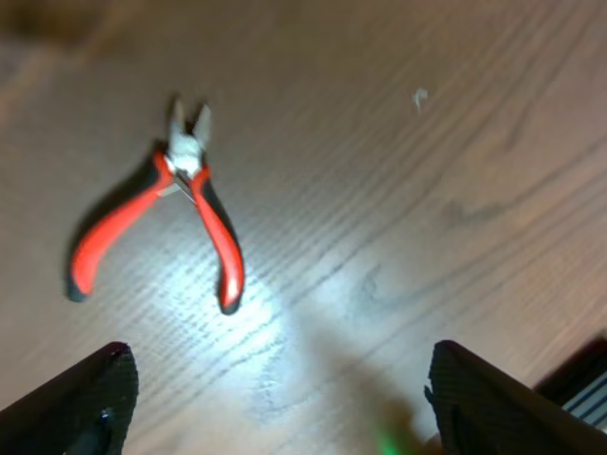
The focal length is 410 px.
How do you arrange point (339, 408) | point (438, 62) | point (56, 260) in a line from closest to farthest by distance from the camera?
point (56, 260)
point (438, 62)
point (339, 408)

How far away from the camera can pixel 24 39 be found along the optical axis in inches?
6.03

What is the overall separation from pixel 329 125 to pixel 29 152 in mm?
137

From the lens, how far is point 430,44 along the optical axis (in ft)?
0.68

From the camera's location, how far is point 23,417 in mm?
57

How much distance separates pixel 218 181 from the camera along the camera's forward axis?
0.651 ft

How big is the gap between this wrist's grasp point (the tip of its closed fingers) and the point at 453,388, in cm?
3.8

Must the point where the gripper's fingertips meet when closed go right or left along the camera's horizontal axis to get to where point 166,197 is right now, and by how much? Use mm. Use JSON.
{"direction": "left", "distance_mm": 59}

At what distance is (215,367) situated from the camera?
0.784 ft

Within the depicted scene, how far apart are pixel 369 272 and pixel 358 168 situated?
6.5cm

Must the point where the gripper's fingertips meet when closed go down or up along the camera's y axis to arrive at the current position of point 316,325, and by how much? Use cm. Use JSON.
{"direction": "down", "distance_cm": 2.5}

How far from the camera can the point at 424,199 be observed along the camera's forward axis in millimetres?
241

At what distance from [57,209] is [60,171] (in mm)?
18

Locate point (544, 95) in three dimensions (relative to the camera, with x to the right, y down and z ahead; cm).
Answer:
(13.6, -7.5, 24.0)

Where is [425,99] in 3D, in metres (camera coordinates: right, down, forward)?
(0.063, -0.067, 0.218)

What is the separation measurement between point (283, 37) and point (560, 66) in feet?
0.53

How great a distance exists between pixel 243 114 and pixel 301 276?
3.75 inches

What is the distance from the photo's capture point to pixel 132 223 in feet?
0.63

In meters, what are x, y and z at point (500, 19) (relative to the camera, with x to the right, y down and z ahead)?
(0.100, -0.106, 0.215)

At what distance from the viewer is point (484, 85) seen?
0.23m

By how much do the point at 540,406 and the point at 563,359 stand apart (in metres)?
0.33

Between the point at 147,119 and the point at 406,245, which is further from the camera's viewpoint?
the point at 406,245

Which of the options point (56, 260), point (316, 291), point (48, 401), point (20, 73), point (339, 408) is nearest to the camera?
point (48, 401)

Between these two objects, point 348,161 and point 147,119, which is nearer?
point 147,119

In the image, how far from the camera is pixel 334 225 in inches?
9.00

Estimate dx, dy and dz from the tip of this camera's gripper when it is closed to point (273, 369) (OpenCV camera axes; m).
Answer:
(-0.012, 0.054, 0.159)
